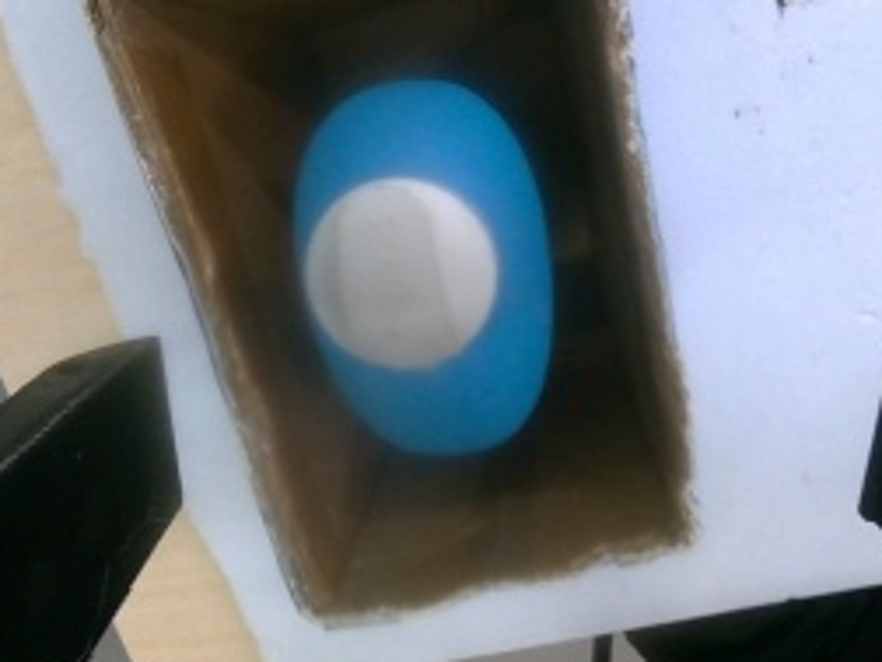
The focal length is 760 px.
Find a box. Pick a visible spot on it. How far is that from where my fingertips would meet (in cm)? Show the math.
Where the fingertips would meet: pixel (506, 397), depth ≈ 11.4 cm
Box: pixel (463, 8), depth ≈ 28.9 cm
Ahead = object depth - fingertip depth = 28.9 - 11.4 = 17.5 cm
Right of the fingertips ≈ -0.1 cm
Down from the fingertips ≈ -13.7 cm
Distance = √(ahead² + right² + down²) = √(17.5² + (-0.1)² + (-13.7)²) = 22.2 cm
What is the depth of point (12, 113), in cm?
34.1
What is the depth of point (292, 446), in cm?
19.0
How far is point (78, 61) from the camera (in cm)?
32.0
